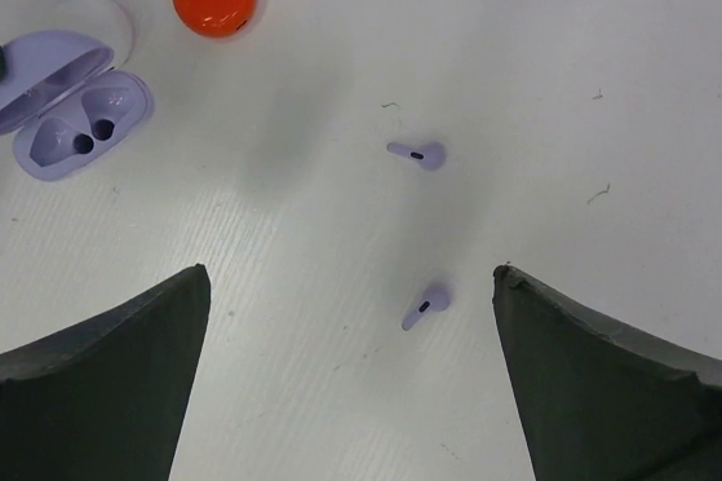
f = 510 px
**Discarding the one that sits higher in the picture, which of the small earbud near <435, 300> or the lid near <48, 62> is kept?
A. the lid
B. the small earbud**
B

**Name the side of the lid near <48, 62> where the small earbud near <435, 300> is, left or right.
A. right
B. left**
A

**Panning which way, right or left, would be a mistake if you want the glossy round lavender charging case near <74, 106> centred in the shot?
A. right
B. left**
A

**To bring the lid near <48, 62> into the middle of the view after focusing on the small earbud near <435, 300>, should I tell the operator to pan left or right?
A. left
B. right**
A

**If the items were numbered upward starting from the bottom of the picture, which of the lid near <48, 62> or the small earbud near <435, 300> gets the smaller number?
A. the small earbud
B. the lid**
A

